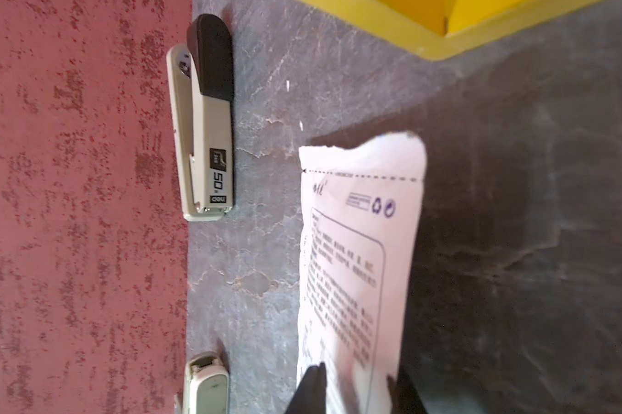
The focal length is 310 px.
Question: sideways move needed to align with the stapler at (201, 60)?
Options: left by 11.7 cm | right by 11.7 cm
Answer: left by 11.7 cm

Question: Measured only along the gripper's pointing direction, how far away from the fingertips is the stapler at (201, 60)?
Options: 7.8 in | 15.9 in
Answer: 7.8 in

